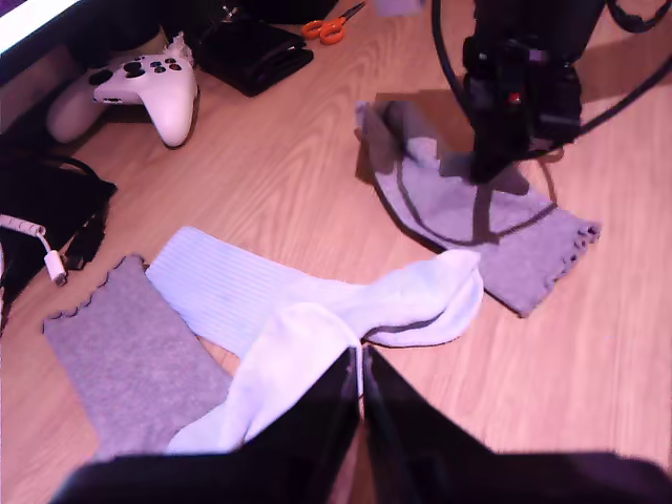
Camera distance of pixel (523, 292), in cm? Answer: 29.6 centimetres
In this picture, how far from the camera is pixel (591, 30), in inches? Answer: 9.3 inches
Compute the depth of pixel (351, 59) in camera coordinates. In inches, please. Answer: 19.9 inches
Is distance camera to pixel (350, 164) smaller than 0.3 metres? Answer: no
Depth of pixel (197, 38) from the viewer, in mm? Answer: 532 millimetres
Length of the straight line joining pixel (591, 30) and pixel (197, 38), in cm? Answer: 43.2 centimetres
